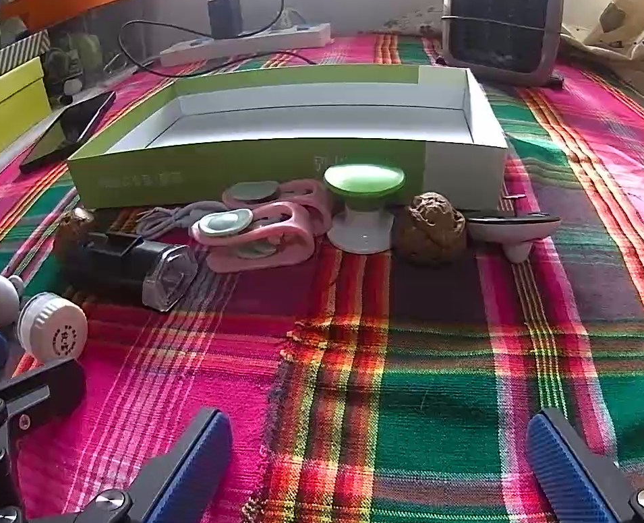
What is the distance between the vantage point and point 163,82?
0.47m

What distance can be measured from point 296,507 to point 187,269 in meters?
0.10

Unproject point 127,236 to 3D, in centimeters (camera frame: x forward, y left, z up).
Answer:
(16.5, 8.4, 1.2)

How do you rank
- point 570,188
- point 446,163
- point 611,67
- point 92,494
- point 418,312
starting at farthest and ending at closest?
1. point 611,67
2. point 570,188
3. point 446,163
4. point 418,312
5. point 92,494

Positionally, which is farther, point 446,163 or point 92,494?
point 446,163

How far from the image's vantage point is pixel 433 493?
3.74 inches

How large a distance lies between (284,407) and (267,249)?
67 mm

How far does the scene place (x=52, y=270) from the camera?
195 millimetres

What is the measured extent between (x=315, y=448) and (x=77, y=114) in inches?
17.78

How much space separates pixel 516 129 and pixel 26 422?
1.056ft

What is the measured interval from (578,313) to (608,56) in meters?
0.53

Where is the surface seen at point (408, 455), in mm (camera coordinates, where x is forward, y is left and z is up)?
(105, -23, -54)

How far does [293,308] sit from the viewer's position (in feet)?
0.51

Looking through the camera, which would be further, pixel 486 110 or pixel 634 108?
pixel 634 108

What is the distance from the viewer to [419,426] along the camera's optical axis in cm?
11.2

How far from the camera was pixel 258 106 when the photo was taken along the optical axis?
12.48 inches

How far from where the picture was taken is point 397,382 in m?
0.12

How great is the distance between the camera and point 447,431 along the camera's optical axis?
109 mm

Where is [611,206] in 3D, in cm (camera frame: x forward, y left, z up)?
(19.0, -16.0, 3.5)

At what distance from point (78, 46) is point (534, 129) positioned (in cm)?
68.4

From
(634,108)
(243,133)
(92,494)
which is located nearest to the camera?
(92,494)

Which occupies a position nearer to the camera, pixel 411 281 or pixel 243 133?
pixel 411 281

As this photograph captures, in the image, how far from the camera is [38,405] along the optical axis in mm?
104
